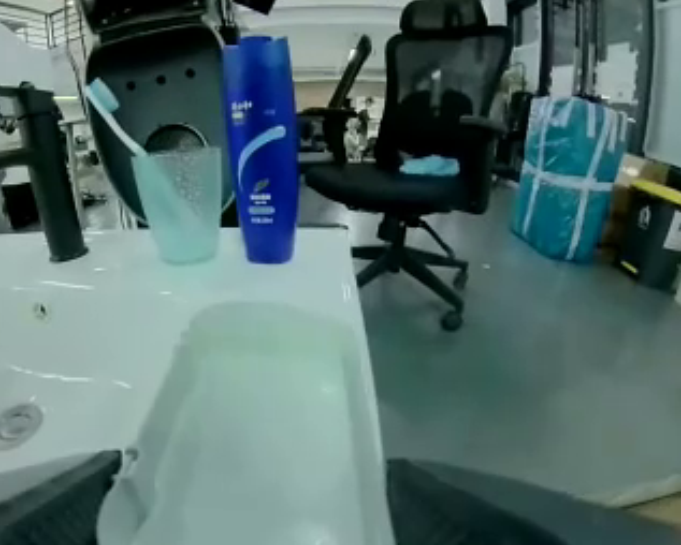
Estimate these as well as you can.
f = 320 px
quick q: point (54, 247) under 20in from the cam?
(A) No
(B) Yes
(B)
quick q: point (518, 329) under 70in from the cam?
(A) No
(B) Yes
(B)
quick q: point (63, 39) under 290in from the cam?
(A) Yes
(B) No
(A)
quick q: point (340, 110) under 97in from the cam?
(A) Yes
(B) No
(A)
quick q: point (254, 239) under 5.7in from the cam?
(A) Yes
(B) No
(B)
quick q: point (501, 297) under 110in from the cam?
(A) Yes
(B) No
(A)
